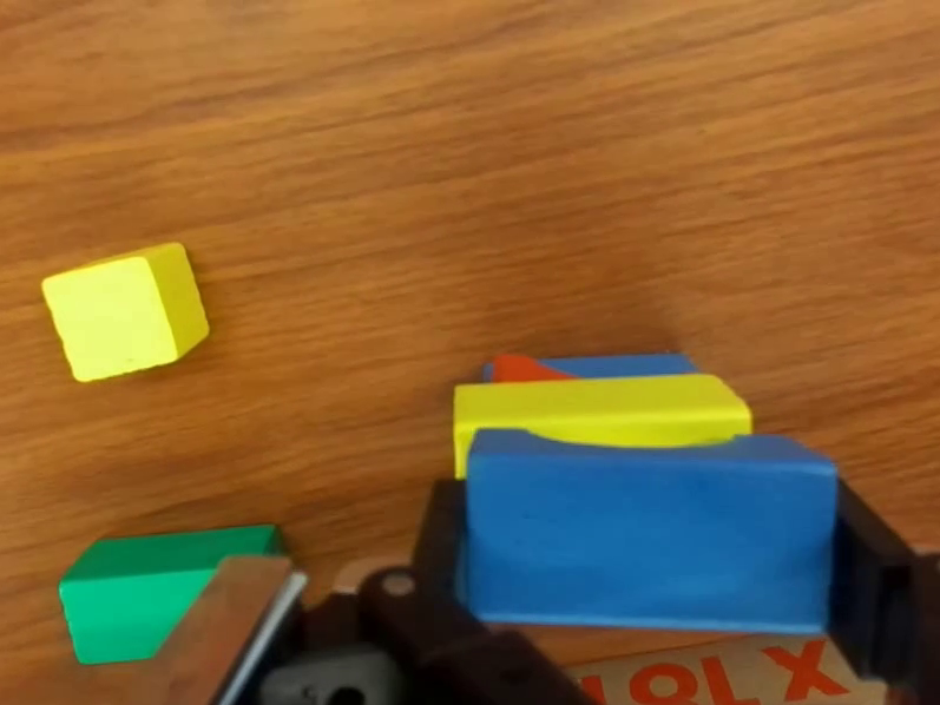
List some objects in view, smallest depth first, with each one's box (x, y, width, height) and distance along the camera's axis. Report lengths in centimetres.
- yellow arch block: [454, 375, 298, 104]; 17.8 cm
- red block: [491, 355, 85, 28]; 22.3 cm
- yellow cube: [42, 243, 167, 139]; 22.7 cm
- green block: [59, 525, 224, 140]; 25.7 cm

